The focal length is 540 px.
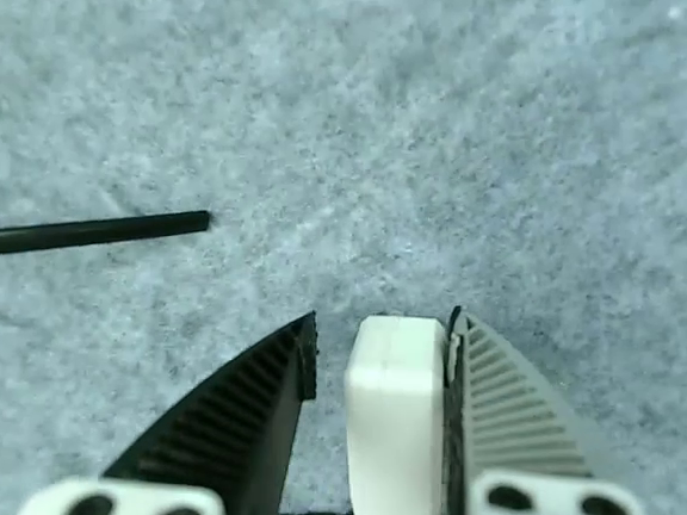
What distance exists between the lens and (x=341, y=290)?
0.132m

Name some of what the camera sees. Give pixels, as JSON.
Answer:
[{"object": "white block", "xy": [396, 434]}]

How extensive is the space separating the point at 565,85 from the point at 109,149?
3.83 inches

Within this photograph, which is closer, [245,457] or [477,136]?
[245,457]

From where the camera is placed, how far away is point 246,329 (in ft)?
0.452

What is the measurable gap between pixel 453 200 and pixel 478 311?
3.0 centimetres

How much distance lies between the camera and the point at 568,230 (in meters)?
0.123

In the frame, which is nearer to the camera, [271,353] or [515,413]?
[515,413]

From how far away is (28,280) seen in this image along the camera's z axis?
133 millimetres

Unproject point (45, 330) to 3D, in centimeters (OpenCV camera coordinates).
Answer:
(-7.7, 1.9, 14.0)

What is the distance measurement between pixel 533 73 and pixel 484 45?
1.2cm

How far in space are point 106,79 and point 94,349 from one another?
0.230ft

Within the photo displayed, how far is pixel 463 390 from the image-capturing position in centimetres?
10.1

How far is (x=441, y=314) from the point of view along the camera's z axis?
13.4 cm

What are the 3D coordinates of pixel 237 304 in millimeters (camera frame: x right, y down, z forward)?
(-26, 12, 135)

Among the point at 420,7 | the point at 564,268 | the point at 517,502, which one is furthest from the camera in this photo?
the point at 564,268

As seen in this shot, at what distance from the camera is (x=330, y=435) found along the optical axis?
153 millimetres

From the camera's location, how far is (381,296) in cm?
13.2
